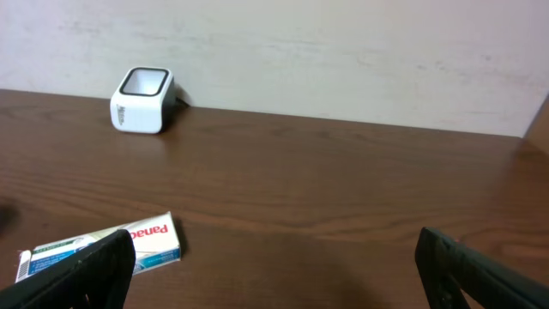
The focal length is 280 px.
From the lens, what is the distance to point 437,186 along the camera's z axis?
0.418 metres

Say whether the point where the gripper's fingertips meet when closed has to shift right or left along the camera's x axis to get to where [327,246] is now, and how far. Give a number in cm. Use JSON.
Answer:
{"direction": "right", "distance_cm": 6.1}

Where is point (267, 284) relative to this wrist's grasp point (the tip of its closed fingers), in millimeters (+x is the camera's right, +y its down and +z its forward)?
(-4, 88, 164)

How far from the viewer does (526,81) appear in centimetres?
54.7

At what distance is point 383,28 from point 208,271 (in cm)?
50.1

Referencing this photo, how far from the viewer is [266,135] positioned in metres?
0.514

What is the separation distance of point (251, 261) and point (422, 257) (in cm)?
21.3

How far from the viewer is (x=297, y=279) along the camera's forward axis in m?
0.267

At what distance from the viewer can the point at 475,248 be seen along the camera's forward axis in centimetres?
31.8

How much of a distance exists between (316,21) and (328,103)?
162 mm

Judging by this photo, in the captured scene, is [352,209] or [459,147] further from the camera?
[459,147]

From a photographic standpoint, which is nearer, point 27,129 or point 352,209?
point 352,209

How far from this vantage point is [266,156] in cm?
45.0

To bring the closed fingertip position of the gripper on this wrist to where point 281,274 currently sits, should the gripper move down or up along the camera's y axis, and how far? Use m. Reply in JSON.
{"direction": "down", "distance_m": 0.083}

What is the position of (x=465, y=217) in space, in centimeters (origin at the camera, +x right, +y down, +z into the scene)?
(25.4, 8.4, 36.2)

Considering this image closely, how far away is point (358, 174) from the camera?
16.83 inches

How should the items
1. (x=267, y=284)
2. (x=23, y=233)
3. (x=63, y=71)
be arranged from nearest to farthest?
(x=267, y=284) → (x=23, y=233) → (x=63, y=71)

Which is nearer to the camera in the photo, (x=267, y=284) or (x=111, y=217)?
(x=267, y=284)

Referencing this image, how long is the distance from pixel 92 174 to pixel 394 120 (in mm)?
563

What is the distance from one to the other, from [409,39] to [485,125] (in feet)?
0.876

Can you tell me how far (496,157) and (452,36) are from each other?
239 mm

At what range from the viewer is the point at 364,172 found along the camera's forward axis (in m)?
0.436

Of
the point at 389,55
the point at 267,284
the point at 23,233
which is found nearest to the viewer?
the point at 267,284

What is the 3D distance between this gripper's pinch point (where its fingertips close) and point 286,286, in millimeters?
188

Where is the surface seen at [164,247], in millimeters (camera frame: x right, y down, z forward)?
(-99, 87, 256)

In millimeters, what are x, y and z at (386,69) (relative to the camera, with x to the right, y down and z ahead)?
(226, -166, 547)

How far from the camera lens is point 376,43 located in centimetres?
52.4
